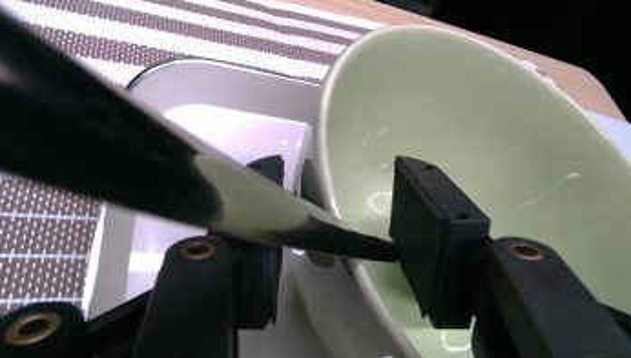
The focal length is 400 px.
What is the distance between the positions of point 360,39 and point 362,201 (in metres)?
0.064

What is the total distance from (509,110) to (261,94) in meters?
0.094

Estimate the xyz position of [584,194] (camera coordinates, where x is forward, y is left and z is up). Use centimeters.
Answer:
(13.8, -9.4, -0.5)

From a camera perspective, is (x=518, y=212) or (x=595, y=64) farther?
(x=595, y=64)

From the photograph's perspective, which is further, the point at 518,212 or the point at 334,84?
the point at 518,212

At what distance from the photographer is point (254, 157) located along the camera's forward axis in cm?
15.5

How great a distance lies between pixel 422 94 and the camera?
0.137m

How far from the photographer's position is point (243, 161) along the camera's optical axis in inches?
5.96

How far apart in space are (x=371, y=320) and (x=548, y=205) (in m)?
0.109

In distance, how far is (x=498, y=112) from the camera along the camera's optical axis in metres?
0.143

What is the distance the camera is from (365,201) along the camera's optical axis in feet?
0.494

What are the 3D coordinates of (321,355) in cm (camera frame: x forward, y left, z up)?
(12.3, -0.2, -5.6)

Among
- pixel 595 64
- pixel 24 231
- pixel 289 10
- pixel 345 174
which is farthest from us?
pixel 595 64

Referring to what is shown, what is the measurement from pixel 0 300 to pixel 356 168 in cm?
11.3

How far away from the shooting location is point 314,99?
168 millimetres

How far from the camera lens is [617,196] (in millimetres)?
131

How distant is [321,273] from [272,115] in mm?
105

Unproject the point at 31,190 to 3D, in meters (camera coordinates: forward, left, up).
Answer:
(0.119, 0.086, -0.004)

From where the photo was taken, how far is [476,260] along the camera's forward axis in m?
0.075

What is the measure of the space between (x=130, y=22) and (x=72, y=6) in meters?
0.022

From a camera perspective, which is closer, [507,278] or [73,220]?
[507,278]

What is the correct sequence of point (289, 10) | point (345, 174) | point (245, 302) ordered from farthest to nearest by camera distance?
point (289, 10), point (345, 174), point (245, 302)

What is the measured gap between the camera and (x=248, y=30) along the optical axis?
0.653ft
